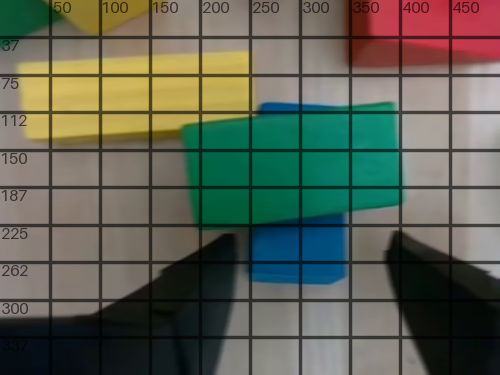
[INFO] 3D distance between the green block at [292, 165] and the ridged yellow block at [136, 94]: 54 mm
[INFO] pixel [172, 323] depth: 59 mm
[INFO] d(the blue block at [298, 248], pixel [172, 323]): 50 mm
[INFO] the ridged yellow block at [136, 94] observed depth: 109 mm
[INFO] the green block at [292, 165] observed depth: 93 mm
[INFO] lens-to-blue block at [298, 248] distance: 100 mm
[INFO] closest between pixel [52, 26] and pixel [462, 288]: Pixel [462, 288]
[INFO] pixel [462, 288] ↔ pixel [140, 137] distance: 104 mm
